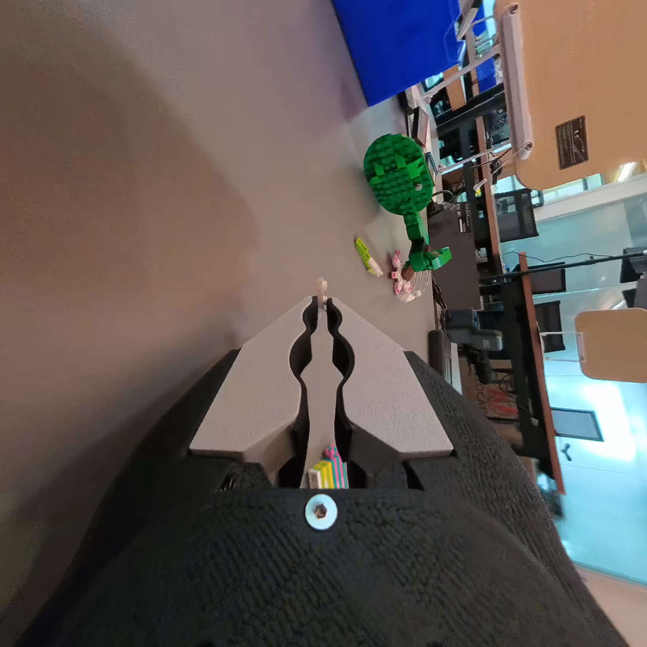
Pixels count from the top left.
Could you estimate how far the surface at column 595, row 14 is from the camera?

Depth: 39.8 cm.

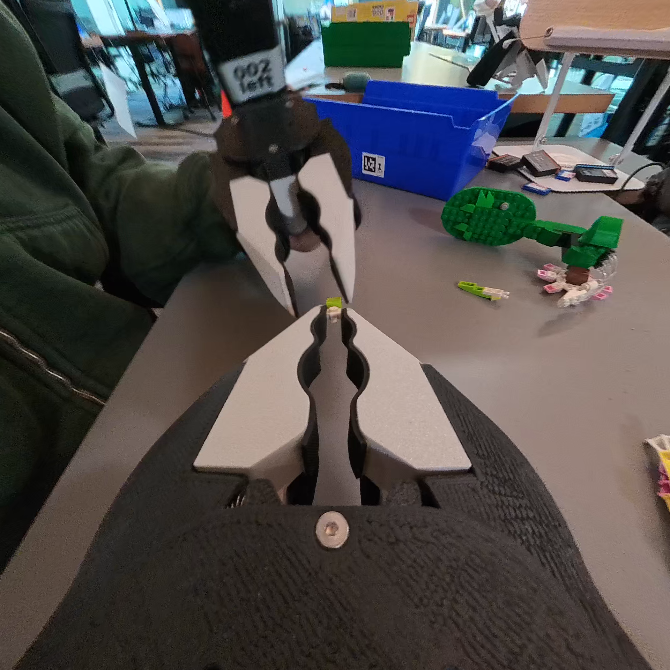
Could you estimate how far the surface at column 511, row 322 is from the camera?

Depth: 25.6 cm.

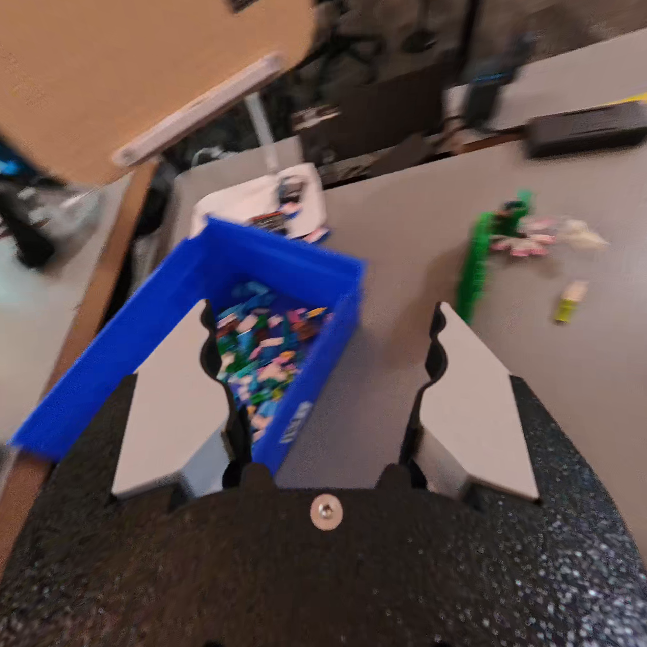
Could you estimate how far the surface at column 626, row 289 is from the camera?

Depth: 27.1 cm.

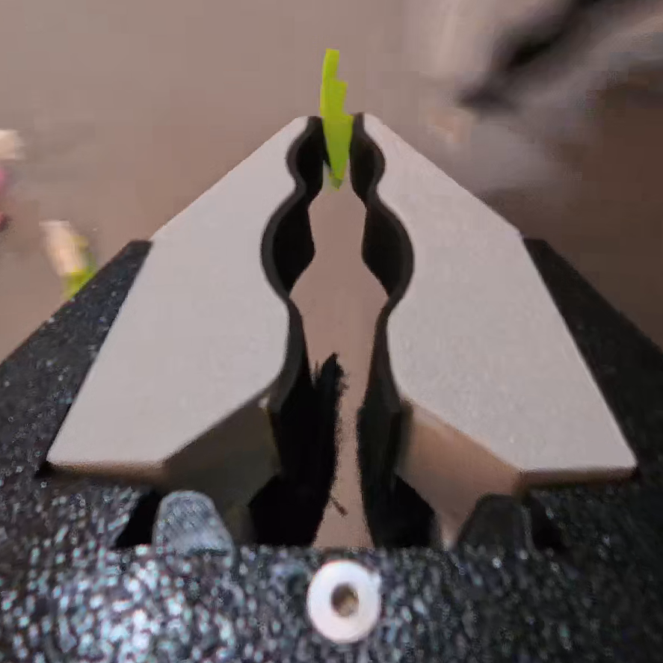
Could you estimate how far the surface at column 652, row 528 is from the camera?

Depth: 6.5 cm.

